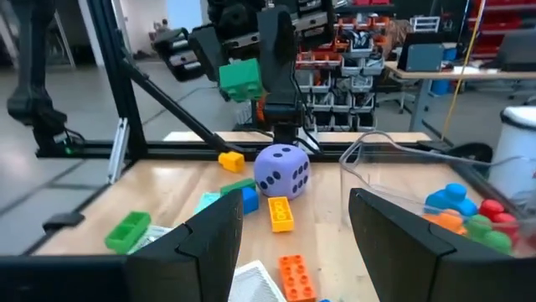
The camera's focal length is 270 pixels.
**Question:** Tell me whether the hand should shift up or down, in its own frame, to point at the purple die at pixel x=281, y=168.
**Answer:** Down

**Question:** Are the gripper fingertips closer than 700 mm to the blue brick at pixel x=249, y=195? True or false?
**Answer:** True

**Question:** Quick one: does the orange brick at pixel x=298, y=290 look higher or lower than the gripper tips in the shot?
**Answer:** Lower

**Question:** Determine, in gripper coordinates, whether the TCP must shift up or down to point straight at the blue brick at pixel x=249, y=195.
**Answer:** Down

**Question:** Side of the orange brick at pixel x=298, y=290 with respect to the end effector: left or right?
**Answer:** right

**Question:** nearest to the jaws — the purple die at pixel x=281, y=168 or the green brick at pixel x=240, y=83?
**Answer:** green brick

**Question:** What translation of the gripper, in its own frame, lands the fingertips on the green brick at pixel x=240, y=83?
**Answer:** Left: 35 mm, then up: 30 mm, then forward: 134 mm

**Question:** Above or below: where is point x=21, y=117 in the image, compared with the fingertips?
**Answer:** Above

